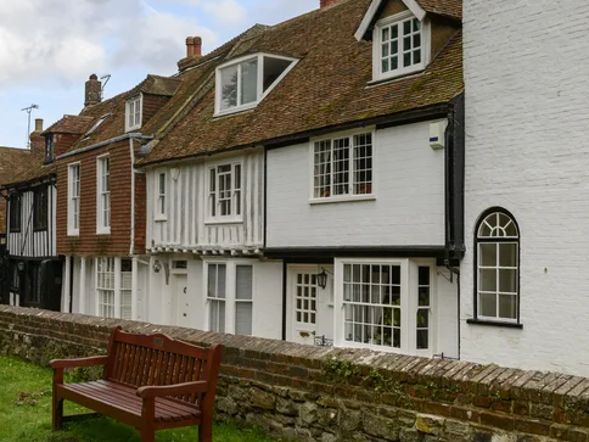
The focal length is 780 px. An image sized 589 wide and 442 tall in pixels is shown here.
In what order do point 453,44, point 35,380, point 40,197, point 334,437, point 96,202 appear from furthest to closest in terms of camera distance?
point 40,197 > point 96,202 > point 453,44 > point 35,380 > point 334,437

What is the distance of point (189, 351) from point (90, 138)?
20.9m

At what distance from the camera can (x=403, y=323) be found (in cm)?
1399

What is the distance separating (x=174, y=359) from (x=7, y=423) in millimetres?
2156

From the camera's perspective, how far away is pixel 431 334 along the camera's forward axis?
14070mm

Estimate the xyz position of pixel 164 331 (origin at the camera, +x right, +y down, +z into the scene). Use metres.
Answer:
(-1.56, 1.34, 9.37)

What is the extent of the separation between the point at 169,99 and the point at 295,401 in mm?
19127

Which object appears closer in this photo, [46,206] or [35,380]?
[35,380]

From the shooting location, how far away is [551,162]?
11851 millimetres

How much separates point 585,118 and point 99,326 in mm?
7535

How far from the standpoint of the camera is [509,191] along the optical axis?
12.4 metres

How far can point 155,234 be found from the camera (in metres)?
22.3

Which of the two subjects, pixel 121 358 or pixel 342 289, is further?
pixel 342 289

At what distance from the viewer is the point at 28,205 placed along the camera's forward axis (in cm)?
3022

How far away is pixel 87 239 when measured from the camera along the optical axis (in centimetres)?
2514

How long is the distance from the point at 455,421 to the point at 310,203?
10.7m

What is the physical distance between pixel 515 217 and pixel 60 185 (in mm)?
19029

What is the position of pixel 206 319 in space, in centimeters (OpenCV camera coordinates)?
(-230, 256, 2021)

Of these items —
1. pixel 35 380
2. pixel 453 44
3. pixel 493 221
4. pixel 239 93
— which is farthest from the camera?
pixel 239 93

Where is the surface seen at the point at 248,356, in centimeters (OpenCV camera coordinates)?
(-46, 135, 778)

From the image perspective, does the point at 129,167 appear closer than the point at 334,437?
No

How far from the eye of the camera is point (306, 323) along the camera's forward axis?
17357 millimetres

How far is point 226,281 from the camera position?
19.4 m
